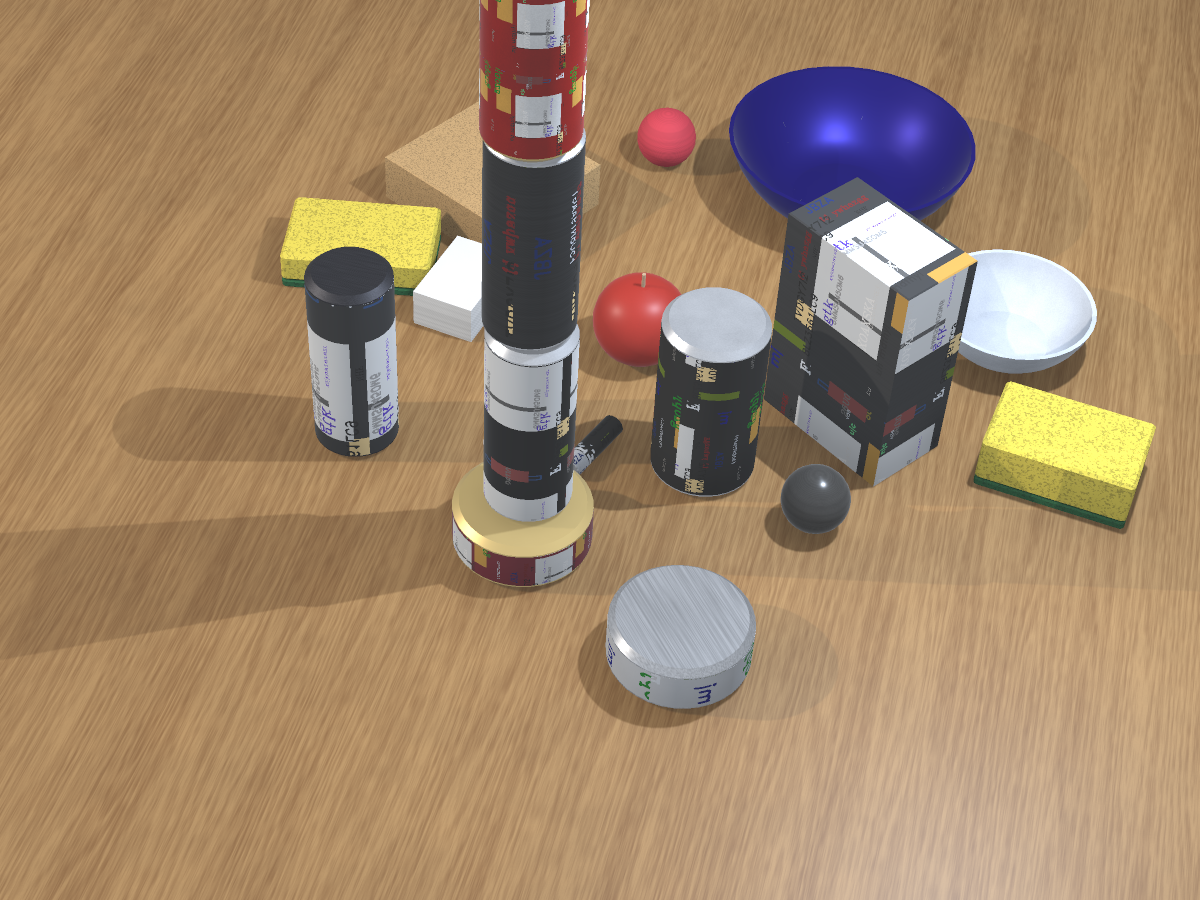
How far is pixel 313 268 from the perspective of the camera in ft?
4.171

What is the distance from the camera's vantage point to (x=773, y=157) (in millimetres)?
1564

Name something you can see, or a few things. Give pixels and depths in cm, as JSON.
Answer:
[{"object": "bowl", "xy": [850, 138], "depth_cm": 158.6}]

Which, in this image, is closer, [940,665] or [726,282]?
[940,665]

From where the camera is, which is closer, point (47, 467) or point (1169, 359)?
point (47, 467)

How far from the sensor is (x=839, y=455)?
1.363 meters

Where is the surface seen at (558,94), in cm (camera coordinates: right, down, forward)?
(-2.0, -17.4, 104.7)

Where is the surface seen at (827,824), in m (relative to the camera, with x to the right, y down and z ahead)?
(0.124, 0.204, 1.168)

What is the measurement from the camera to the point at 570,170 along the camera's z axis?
1094 millimetres

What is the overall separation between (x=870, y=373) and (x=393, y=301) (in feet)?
0.955

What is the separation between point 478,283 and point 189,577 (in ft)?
0.962

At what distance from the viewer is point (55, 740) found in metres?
1.186

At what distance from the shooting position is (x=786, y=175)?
156.3 centimetres

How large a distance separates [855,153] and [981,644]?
1.523ft

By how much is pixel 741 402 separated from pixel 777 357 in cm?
9.6

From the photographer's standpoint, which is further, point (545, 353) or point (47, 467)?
point (47, 467)

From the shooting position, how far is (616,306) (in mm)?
1384

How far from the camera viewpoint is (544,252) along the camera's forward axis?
112.3 centimetres
